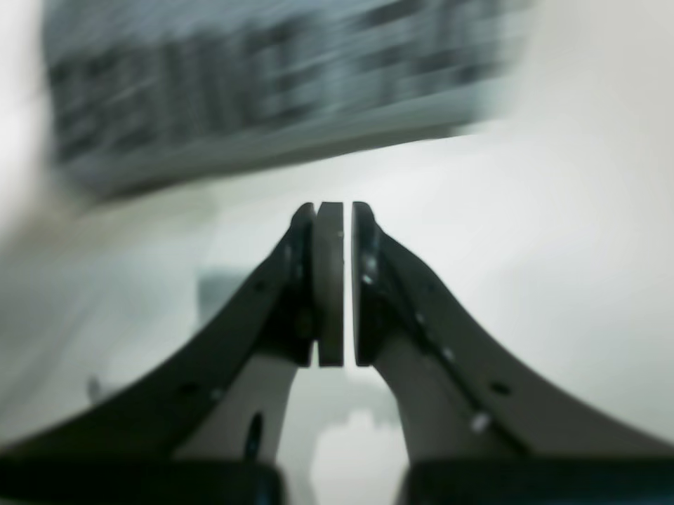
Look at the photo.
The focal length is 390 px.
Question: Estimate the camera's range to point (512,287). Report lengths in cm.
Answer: 18.6 centimetres.

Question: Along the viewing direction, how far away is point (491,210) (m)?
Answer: 0.181 metres.

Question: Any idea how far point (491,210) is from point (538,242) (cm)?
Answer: 3.0 centimetres.

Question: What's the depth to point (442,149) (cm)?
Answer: 17.6 centimetres.

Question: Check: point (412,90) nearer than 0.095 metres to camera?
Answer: Nope.

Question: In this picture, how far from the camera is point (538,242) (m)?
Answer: 0.184 metres.

